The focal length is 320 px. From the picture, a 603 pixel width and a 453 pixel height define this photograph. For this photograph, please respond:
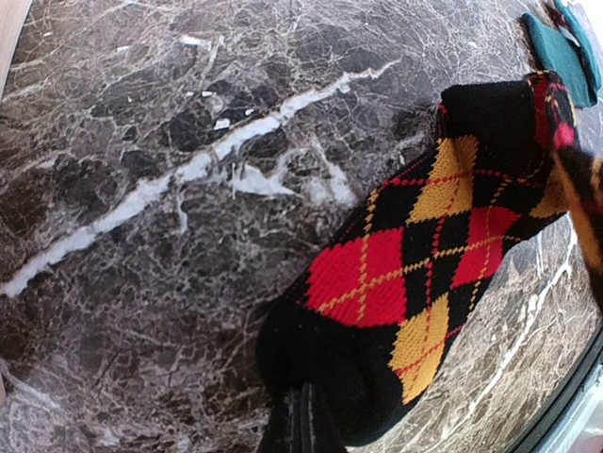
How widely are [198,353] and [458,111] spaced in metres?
0.136

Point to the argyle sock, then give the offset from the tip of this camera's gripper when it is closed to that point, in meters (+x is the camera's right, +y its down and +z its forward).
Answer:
[424,256], offset (0.047, -0.041, 0.024)

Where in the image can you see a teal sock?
(561,57)

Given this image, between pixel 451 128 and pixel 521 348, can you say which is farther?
pixel 521 348

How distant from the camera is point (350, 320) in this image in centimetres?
10.4

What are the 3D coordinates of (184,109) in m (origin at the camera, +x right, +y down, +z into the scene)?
(-0.035, -0.038, 0.094)

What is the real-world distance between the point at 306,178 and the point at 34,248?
3.60 inches

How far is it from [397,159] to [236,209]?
6.6cm

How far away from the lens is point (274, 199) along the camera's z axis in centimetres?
10.4

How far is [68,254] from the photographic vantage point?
8.0 centimetres

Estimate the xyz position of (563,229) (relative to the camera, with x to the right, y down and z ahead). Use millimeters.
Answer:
(195, 1, 177)

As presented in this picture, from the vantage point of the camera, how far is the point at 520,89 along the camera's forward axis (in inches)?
3.82

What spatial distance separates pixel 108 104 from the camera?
86 mm

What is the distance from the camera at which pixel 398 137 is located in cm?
12.3

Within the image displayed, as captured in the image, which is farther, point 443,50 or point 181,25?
point 443,50

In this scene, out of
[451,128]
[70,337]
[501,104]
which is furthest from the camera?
[451,128]

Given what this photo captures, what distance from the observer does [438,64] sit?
136mm

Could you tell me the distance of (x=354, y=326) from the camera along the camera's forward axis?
0.104m

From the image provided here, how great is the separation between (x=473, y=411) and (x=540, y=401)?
0.314ft

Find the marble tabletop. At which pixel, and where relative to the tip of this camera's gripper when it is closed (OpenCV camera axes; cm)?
[142, 189], offset (-4.7, -6.3, -0.1)
